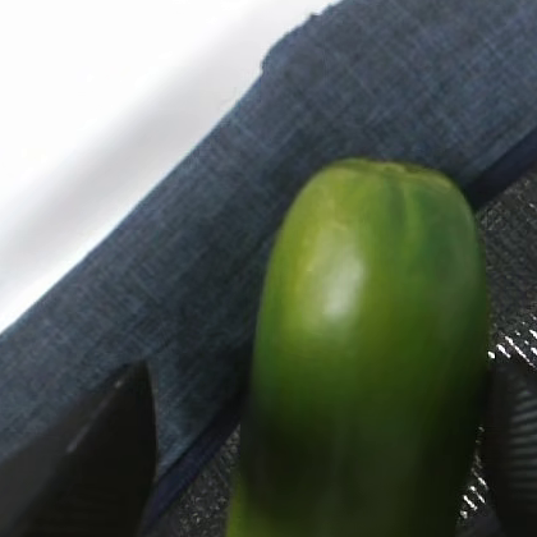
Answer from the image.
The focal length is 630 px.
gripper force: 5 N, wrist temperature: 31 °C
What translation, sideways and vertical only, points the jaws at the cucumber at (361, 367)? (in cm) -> right 0.7; up 1.3
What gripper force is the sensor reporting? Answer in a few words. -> 5 N
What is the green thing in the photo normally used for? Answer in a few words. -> Eating as food
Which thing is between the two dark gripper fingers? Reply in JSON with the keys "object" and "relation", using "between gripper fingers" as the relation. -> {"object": "cucumber", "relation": "between gripper fingers"}
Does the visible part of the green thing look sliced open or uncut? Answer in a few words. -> Uncut
